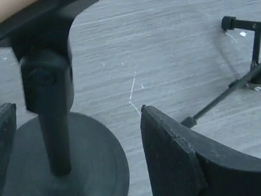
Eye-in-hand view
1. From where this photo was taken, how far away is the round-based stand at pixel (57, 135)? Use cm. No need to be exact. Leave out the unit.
16
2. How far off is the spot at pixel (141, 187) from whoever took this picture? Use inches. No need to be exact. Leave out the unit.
10
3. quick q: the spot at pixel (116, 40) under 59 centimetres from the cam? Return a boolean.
True
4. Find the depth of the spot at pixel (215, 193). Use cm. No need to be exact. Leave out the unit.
7
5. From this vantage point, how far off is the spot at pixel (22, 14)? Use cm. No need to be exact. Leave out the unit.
8
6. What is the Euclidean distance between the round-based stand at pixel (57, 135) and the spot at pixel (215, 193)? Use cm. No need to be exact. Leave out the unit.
10
